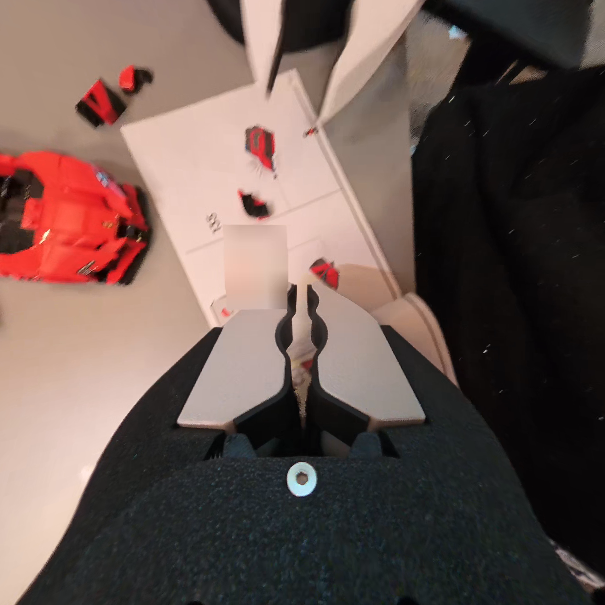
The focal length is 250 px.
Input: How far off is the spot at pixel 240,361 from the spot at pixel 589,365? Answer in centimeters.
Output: About 17.7 centimeters.
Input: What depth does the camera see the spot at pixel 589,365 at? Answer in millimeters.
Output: The camera is 132 millimeters from the spot at pixel 589,365.
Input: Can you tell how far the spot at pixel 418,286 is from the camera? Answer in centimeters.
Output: About 18.4 centimeters.
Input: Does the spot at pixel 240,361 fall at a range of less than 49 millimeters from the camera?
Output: No
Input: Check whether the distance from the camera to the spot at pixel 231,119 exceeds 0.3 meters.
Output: No
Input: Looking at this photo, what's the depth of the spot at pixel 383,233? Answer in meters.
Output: 0.182 meters, roughly.
